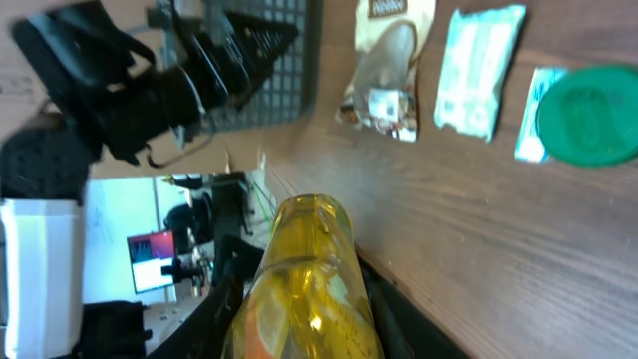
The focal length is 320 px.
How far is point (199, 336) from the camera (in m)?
0.065
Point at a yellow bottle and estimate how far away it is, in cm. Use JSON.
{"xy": [304, 317], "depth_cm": 8.3}
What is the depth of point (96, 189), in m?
3.477
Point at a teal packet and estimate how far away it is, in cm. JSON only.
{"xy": [483, 31], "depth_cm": 32.2}
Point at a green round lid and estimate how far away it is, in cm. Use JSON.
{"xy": [588, 108], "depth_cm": 20.7}
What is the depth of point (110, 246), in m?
3.462
